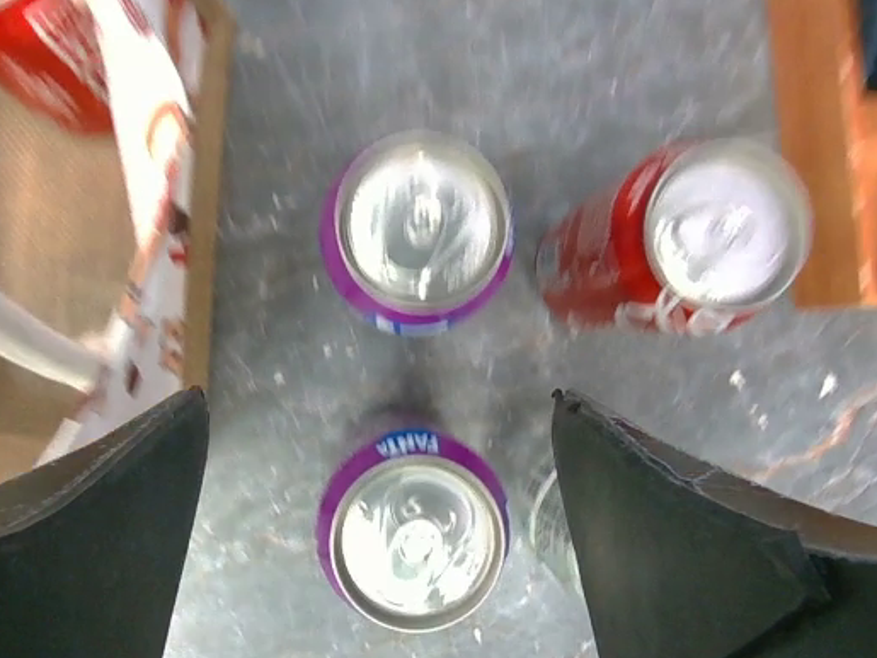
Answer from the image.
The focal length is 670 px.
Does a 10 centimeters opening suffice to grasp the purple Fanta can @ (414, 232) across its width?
Yes.
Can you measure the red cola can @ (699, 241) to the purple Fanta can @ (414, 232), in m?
0.091 meters or so.
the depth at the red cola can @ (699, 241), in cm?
About 21.1 centimeters from the camera.
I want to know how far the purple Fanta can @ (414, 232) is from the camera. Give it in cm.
Somewhere near 20.7 centimeters.
